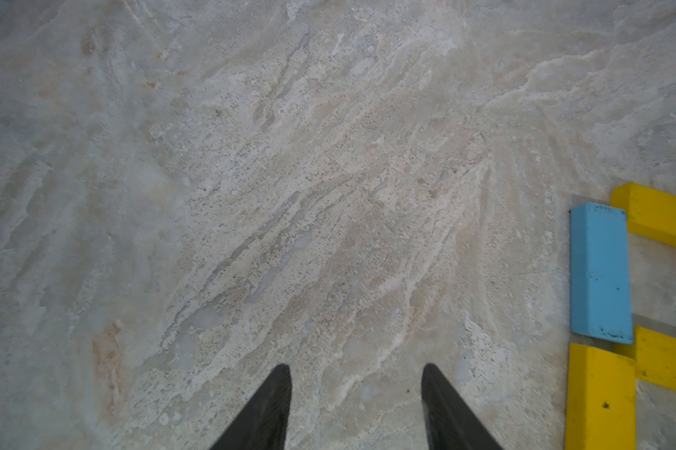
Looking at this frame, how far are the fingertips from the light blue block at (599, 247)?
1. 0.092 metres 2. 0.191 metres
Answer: 2.
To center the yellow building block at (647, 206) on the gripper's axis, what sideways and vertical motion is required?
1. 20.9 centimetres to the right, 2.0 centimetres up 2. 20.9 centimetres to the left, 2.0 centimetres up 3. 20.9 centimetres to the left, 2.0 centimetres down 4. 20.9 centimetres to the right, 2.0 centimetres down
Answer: 1.
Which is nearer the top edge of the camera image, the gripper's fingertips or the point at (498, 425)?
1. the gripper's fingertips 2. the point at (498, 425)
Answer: 1.
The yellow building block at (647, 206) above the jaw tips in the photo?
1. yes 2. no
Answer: 1.
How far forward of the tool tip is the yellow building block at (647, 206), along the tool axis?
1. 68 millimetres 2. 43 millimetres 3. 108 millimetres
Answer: 3.
